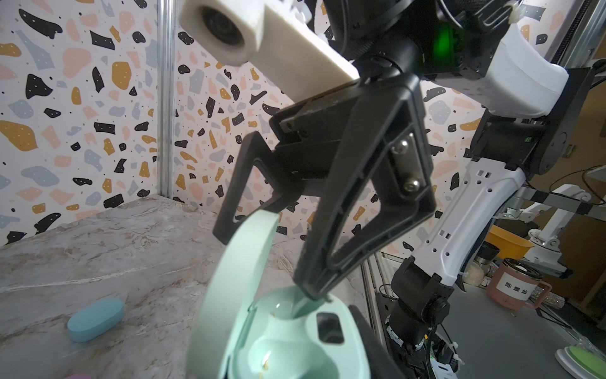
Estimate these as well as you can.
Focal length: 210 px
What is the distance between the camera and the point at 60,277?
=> Its depth is about 36.4 cm.
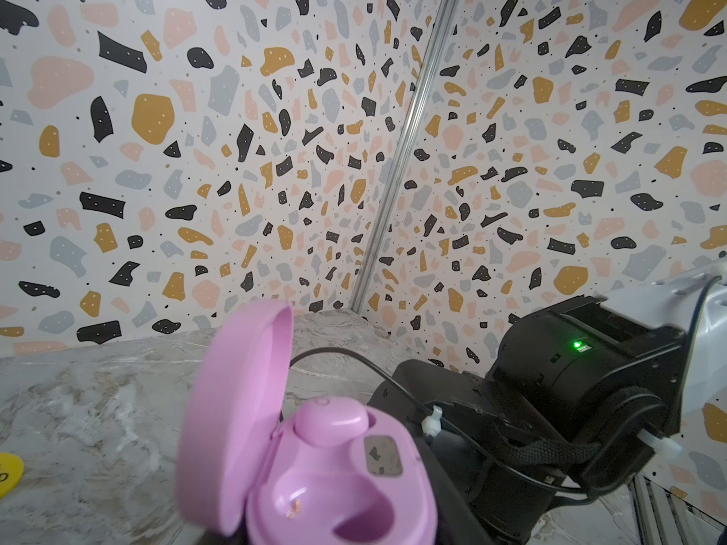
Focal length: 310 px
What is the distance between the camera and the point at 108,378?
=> Its depth is about 38.6 cm.
